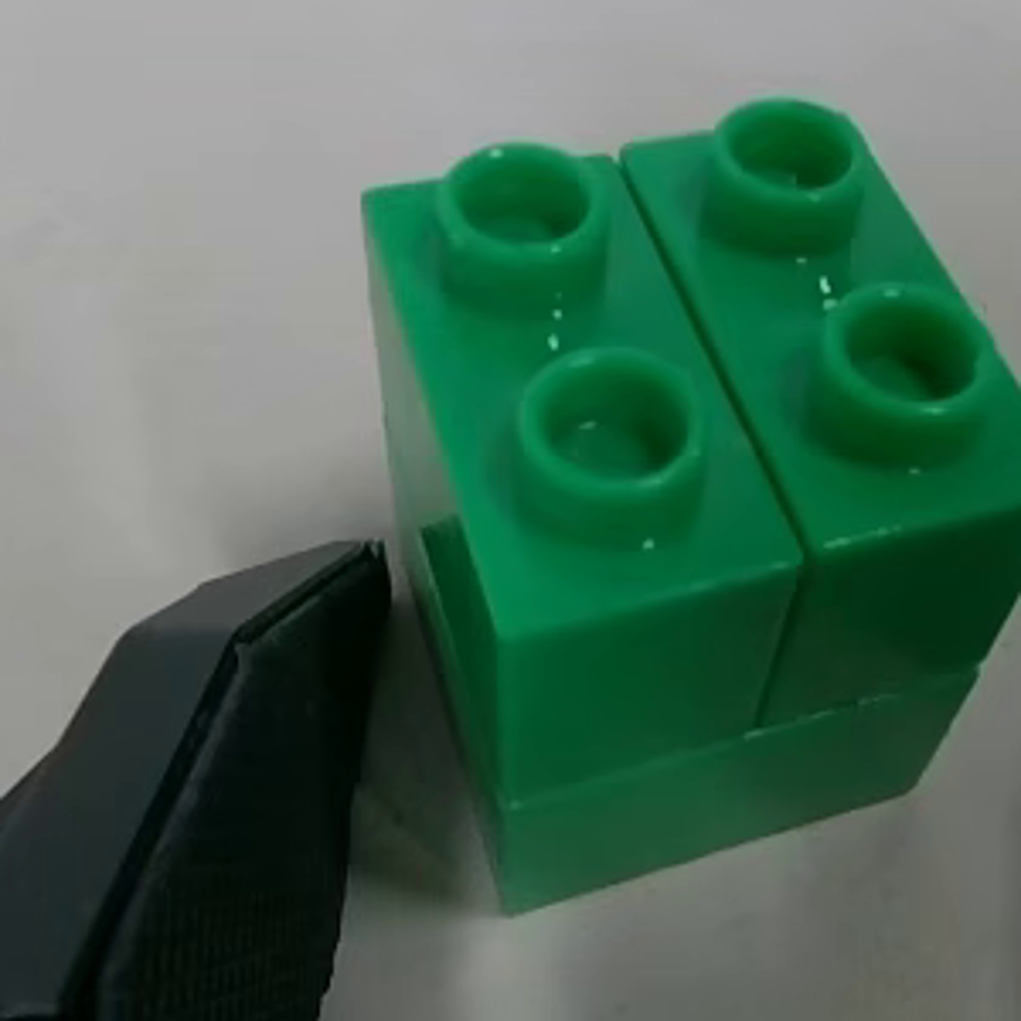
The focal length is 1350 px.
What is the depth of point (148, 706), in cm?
7.1
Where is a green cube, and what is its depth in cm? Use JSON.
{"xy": [927, 484], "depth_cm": 7.6}
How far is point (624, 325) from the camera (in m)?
0.081
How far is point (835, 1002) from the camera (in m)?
0.090
